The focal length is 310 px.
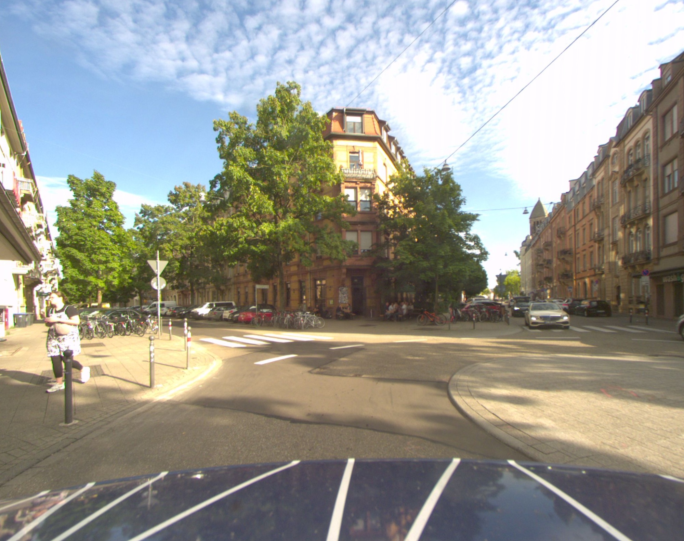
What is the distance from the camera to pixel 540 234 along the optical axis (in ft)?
231

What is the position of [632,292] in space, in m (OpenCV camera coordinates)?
(25.27, 1.92, 26.25)

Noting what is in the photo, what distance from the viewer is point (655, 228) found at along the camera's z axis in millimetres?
22383

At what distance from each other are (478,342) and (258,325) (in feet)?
49.9

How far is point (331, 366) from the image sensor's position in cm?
780

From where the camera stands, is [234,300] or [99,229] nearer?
[99,229]

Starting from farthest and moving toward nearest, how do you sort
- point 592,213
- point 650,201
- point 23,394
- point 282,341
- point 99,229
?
1. point 592,213
2. point 99,229
3. point 650,201
4. point 282,341
5. point 23,394

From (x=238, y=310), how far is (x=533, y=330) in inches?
921

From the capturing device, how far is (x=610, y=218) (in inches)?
1215

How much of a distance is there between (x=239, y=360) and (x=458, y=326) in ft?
42.3

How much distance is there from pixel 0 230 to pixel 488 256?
804 inches

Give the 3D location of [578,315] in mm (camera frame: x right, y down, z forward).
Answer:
(20794, 4006, 26427)

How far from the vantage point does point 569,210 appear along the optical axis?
45183 millimetres

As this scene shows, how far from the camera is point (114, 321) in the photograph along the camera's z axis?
15.4 metres

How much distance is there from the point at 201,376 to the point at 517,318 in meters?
26.7

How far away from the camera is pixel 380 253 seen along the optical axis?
2377 cm

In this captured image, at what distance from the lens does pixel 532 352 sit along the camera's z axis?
8.64 meters

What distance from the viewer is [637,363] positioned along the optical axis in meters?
6.80

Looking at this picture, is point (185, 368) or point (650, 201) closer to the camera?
point (185, 368)

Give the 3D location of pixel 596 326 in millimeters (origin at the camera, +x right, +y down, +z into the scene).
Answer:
(14096, 3131, 16523)

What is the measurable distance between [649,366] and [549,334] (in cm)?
758

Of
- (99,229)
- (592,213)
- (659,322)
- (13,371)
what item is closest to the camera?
(13,371)

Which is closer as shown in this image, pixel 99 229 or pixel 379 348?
pixel 379 348
